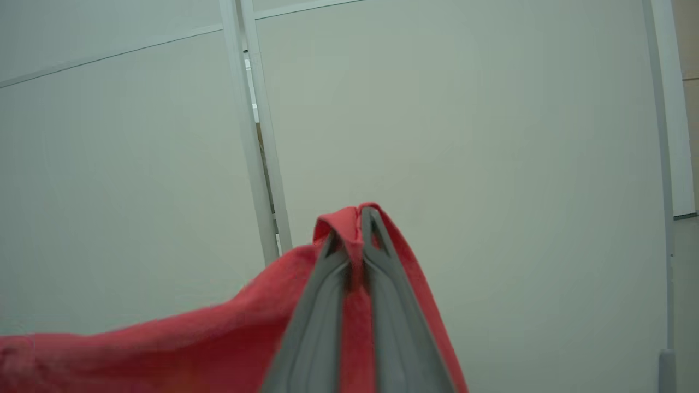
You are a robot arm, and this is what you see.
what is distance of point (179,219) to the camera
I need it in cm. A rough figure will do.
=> 71 cm
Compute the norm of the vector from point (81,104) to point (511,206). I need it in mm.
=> 1168 mm
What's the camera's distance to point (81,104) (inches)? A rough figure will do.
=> 28 in
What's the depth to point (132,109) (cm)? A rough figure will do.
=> 70 cm
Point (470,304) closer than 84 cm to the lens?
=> yes
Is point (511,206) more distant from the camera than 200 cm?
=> no
